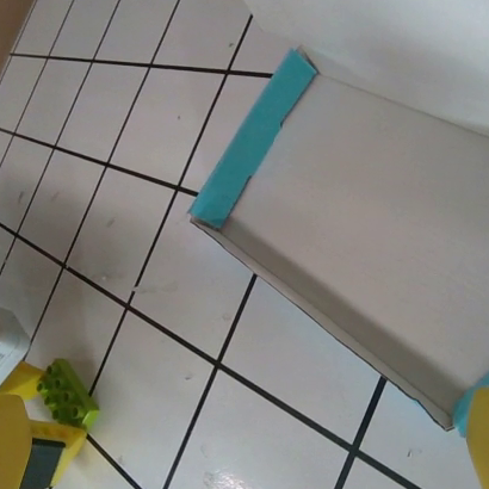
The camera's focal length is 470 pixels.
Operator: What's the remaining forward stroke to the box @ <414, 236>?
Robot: 16.1 centimeters
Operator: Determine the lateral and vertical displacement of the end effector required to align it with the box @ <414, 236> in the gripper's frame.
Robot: Right 9.4 centimeters, then down 3.8 centimeters
